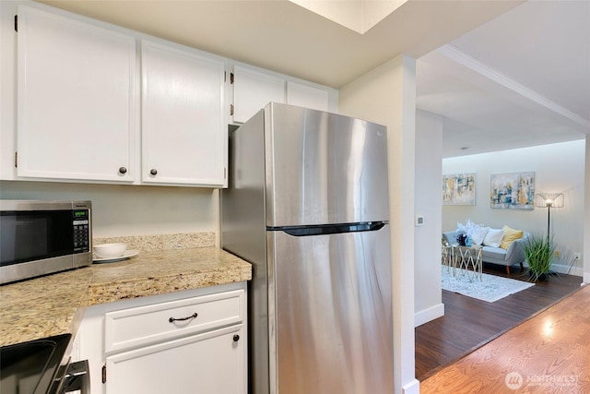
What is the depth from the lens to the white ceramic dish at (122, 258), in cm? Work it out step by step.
Edges: (92, 261), (139, 252)
Physical size parallel to the image plane ≈ 24.6 cm
Size in pixels = √((139 - 92)² + (261 - 252)²) = 48 px
Focal length ≈ 260 px
Distance from the camera = focal length · physical size / size in pixels = 260 · 24.6 / 48 = 133.2 cm
